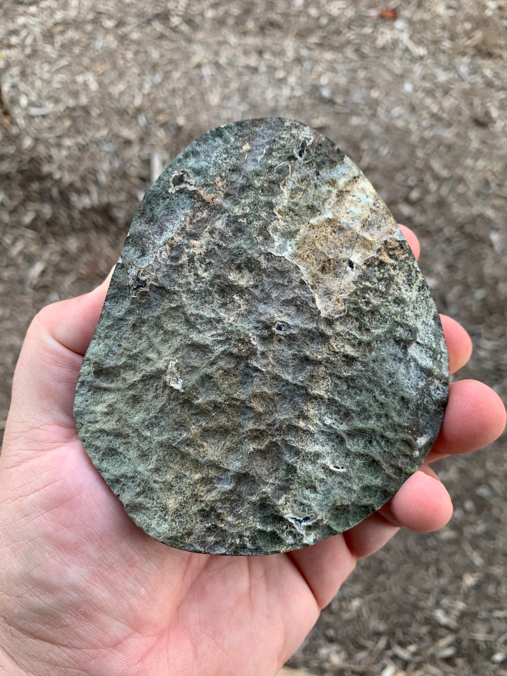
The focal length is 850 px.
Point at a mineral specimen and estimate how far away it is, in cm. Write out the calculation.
Pixel: (260, 348)
Edges: (237, 551), (291, 121)
Span in the image = √((291 − 237)² + (551 − 121)²) = 433 px
Physical span ≈ 12.4 cm
Distance = focal length × physical span ÷ span in the image = 850 × 12.4 ÷ 433 = 24.3 cm
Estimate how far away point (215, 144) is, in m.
0.244
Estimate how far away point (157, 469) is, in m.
0.244
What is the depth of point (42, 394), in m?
0.257
